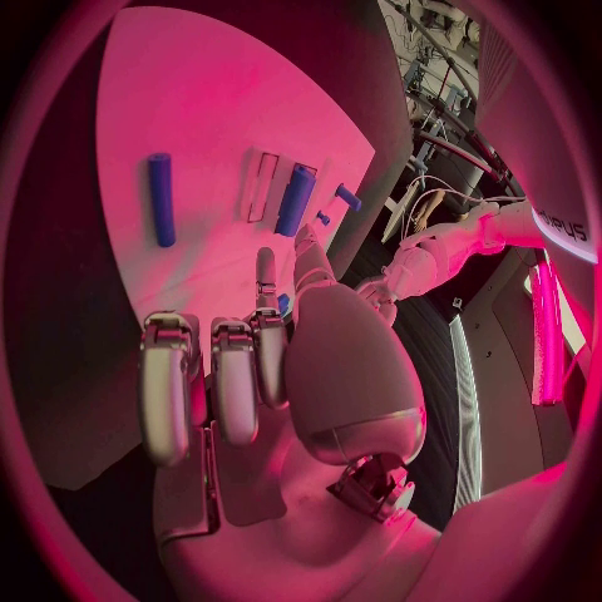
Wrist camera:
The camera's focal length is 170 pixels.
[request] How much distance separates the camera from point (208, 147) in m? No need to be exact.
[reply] 0.09
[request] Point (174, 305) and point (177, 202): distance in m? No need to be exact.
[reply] 0.09
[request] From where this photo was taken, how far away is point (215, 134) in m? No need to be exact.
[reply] 0.09
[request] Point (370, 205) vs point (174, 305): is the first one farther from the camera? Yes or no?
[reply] Yes.
